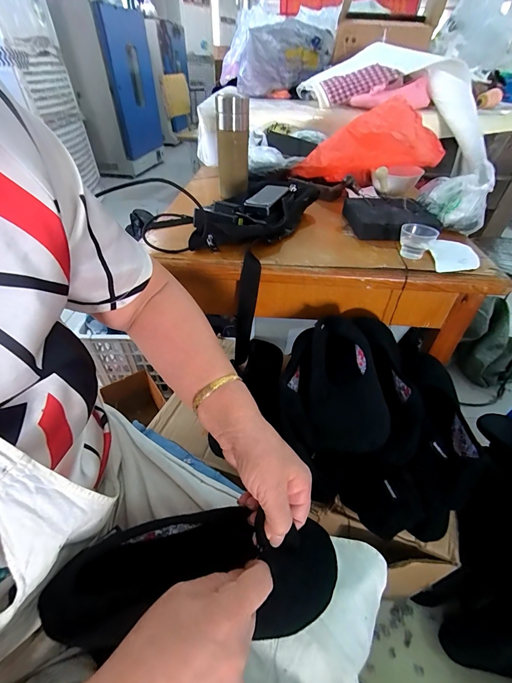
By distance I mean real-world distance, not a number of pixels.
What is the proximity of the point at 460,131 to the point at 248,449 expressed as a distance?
104.5cm

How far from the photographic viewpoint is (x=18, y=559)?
0.19m

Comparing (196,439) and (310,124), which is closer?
(196,439)

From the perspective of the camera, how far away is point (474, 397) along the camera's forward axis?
101.0 centimetres

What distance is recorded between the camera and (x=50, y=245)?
0.19 metres

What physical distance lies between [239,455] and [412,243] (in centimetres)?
44.8

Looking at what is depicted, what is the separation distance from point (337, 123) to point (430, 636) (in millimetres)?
1161

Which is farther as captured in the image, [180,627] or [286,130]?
[286,130]

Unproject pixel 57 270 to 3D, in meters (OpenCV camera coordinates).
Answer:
(-0.126, -0.045, 0.196)

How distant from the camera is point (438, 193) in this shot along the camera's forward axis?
0.57 meters

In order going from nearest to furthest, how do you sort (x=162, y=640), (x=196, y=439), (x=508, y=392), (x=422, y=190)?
(x=162, y=640)
(x=196, y=439)
(x=422, y=190)
(x=508, y=392)

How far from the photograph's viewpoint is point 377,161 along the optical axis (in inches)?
26.46

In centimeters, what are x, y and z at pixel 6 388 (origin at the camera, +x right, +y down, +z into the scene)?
(-13.7, 2.6, 16.9)

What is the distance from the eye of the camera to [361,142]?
0.66 metres

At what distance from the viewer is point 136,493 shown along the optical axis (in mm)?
353

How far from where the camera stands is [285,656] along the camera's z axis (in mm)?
271

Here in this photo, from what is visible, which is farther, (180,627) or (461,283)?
(461,283)

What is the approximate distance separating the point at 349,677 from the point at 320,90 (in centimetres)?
115.7

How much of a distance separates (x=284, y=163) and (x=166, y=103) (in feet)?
5.38

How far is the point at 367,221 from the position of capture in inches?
21.88

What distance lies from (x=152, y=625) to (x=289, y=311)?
45.7 centimetres

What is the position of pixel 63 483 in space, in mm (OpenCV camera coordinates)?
(-126, 93, 201)

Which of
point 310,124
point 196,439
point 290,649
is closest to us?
point 290,649
